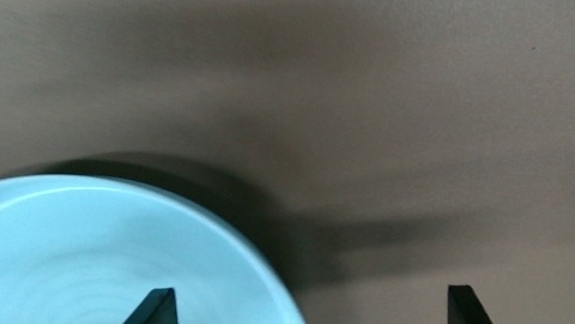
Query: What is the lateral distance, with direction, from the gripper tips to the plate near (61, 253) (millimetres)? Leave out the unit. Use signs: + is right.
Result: -107
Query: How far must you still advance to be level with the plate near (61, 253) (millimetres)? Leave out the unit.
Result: 31
